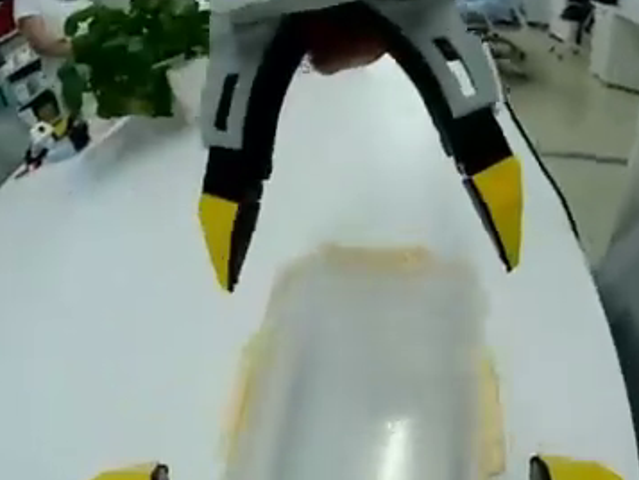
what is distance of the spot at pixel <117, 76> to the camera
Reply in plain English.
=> The distance from the camera to the spot at pixel <117, 76> is 509 mm.
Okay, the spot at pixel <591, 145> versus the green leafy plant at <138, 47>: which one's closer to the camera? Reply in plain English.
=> In the depth comparison of the spot at pixel <591, 145> and the green leafy plant at <138, 47>, the closer one is the green leafy plant at <138, 47>.
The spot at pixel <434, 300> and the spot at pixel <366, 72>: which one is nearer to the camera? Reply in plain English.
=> Looking at the spot at pixel <434, 300> and the spot at pixel <366, 72>, what sits nearer the lens is the spot at pixel <434, 300>.
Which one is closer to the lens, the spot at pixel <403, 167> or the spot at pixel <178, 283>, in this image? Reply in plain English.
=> Of the spot at pixel <403, 167> and the spot at pixel <178, 283>, the lower depth value goes to the spot at pixel <178, 283>.
